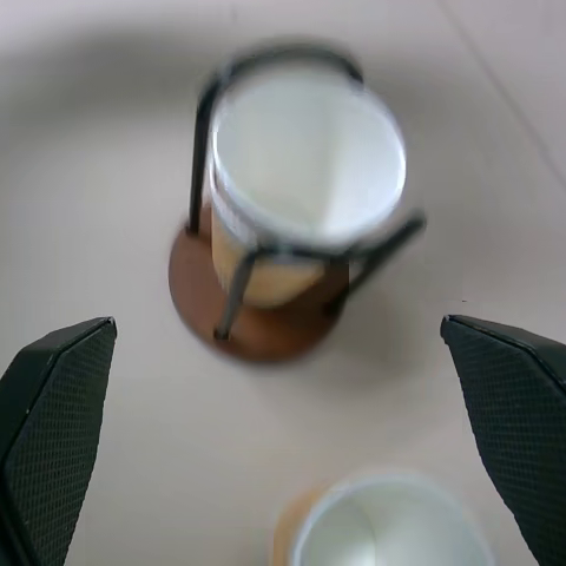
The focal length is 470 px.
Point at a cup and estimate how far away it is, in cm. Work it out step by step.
Position in the image: (342, 176)
Endpoints: (211, 191), (398, 128)
Size in the image = sqrt((398 - 211)^2 + (191 - 128)^2) = 197 px
Actual size ≈ 7.6 cm
Depth = focal length * actual size / size in the image = 470 * 7.6 / 197 = 18.1 cm
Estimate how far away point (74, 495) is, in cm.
7.6
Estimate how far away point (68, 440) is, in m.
0.07
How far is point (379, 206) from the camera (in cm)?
18.2
